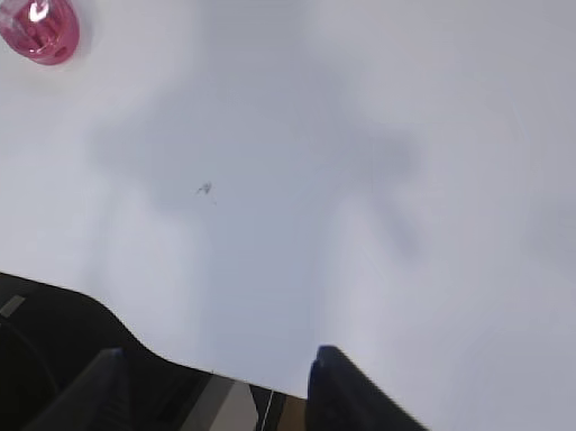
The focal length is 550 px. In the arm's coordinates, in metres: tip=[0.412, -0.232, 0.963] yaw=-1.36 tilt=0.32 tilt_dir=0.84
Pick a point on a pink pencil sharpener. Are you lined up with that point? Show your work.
Pink pencil sharpener: at (40, 28)
Where the gripper would land: (270, 241)
Offset right in the image ≈ -0.118 m
Offset up in the image ≈ 0.107 m
Image right, in the arm's axes = (cos(yaw), sin(yaw)) = (cos(-1.36), sin(-1.36)) = (0.209, -0.978)
Image up, in the arm's axes = (-sin(yaw), cos(yaw)) = (0.978, 0.209)
Move = offset right × image right + offset up × image up = -0.118 × (0.209, -0.978) + 0.107 × (0.978, 0.209) = (0.080, 0.138) m
New position = tip + move = (0.412, -0.232) + (0.080, 0.138) = (0.492, -0.094) m
Distance to move = √(0.080² + 0.138²) = 0.160 m
Lined up (within 0.02 m)? 0.160 ≥ 0.02, so no
